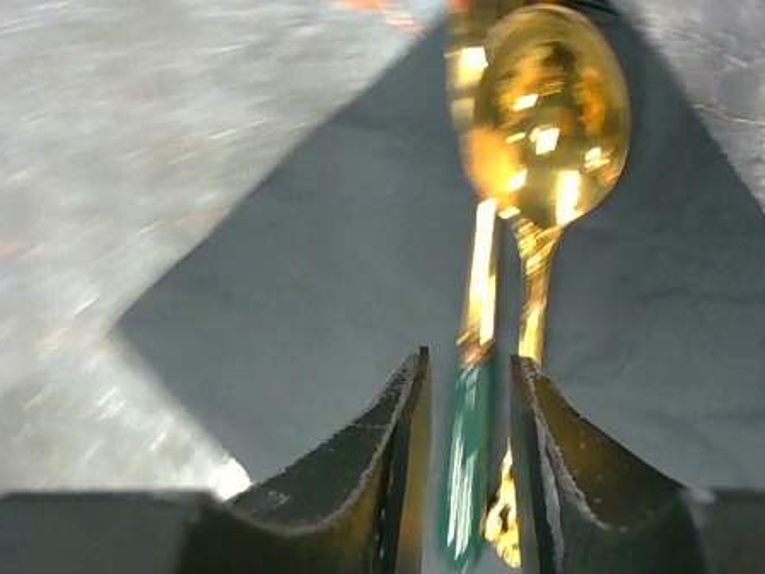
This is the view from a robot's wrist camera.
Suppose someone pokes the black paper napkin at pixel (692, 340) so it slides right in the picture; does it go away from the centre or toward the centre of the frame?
Away from the centre
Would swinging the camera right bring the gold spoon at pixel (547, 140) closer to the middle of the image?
Yes
